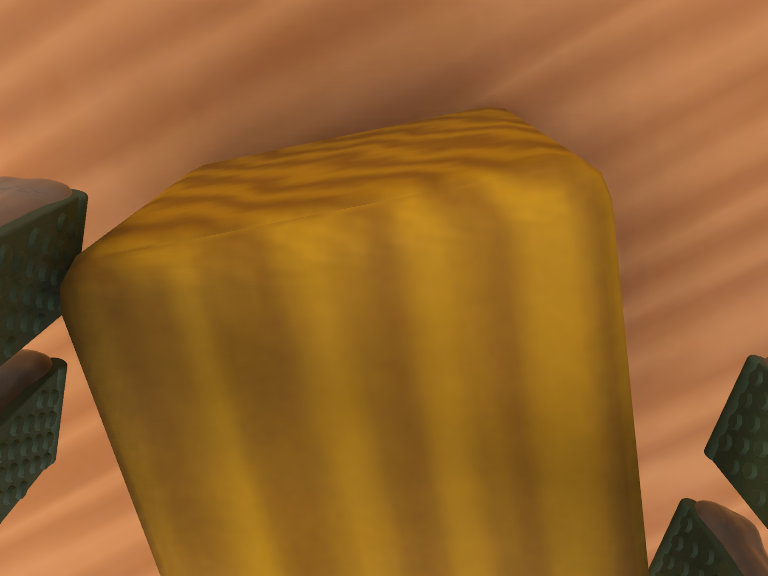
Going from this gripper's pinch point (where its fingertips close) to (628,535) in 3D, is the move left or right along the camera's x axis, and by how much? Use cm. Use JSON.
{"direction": "right", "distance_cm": 3.6}

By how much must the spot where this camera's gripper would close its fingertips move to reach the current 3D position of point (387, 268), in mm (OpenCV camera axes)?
(-1, -23, -31)

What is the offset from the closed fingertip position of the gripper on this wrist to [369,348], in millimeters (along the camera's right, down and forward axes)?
(-4, -13, -27)

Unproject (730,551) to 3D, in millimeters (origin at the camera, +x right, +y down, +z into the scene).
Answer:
(58, 44, 121)

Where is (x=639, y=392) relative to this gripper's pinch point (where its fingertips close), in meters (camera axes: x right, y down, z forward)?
(0.066, 0.007, 0.065)

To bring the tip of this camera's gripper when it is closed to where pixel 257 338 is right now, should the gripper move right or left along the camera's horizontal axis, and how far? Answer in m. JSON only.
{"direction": "left", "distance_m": 0.019}

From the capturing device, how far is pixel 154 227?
107 millimetres

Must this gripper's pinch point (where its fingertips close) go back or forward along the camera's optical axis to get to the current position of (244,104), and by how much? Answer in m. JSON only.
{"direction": "forward", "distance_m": 0.040}

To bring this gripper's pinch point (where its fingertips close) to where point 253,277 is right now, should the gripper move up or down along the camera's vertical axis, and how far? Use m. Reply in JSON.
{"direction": "up", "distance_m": 0.022}

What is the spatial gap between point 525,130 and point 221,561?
85 mm

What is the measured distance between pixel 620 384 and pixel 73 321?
0.077m

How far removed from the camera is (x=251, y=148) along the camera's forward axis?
17.0 centimetres

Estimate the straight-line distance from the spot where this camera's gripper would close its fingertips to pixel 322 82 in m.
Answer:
0.079

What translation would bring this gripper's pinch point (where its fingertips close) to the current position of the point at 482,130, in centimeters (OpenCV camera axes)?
(1.6, -4.9, 0.2)

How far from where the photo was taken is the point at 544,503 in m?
0.109

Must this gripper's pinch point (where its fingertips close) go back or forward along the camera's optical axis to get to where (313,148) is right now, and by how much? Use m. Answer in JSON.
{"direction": "forward", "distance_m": 0.025}

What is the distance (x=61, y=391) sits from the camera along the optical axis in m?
0.123

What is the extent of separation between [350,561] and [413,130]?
0.083 metres

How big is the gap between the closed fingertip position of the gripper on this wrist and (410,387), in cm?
2.6

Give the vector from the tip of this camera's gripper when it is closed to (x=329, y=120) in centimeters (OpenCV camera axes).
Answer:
(-1.4, -6.0, 4.1)
